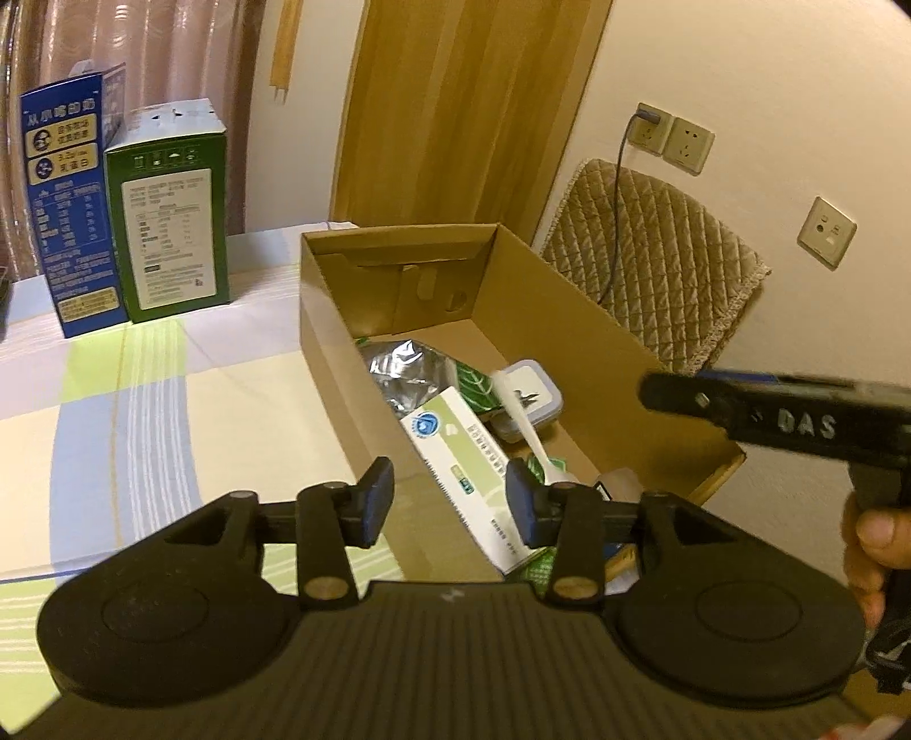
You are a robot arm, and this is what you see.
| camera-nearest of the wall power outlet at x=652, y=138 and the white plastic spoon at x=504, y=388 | the white plastic spoon |
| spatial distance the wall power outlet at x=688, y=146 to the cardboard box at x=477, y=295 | 518 millimeters |
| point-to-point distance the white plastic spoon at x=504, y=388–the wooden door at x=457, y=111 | 531 millimeters |
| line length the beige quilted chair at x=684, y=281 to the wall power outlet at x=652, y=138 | 291 millimeters |
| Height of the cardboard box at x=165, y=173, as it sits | 203 millimeters |
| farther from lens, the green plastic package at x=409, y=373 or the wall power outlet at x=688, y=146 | the wall power outlet |
